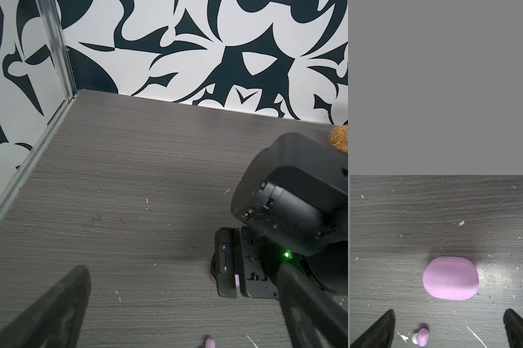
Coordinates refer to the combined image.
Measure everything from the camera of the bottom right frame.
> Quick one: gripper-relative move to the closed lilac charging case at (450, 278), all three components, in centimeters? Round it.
right 0 centimetres; up 1 centimetre; forward 3 centimetres
